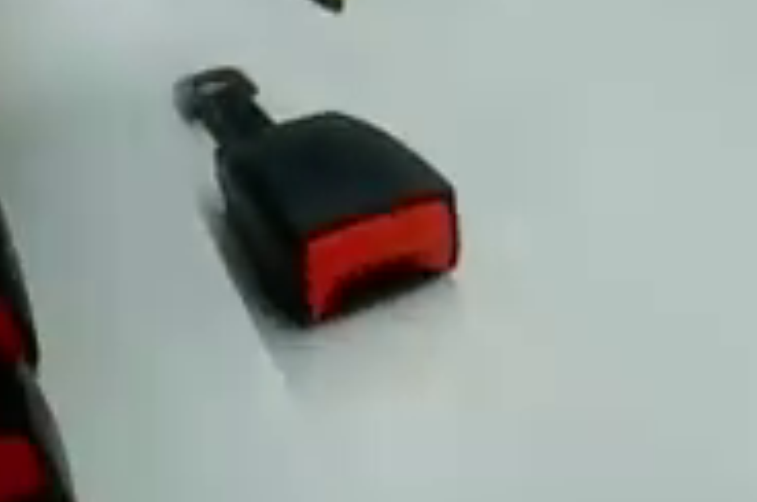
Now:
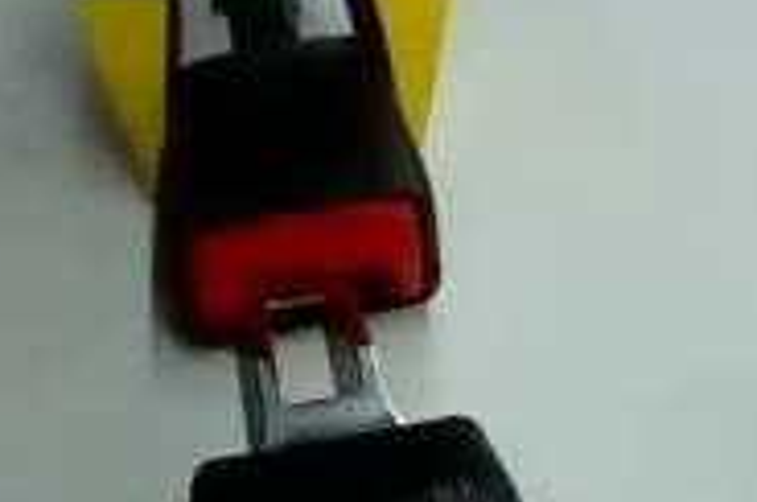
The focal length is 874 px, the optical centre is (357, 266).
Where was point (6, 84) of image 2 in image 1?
[34, 194]
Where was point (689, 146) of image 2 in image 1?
[593, 166]
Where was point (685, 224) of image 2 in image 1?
[606, 217]
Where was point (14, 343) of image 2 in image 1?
[130, 374]
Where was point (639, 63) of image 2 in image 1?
[540, 116]
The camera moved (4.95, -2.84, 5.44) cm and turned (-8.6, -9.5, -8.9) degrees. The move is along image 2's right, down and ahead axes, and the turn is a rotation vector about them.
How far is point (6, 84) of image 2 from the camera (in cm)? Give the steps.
Match in image 1: (34, 194)
Lens distortion: too large to triangulate
Depth by eye ≈ 24.2 cm
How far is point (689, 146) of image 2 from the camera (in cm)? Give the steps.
Match in image 1: (593, 166)
Lens distortion: too large to triangulate
Depth by eye ≈ 20.7 cm
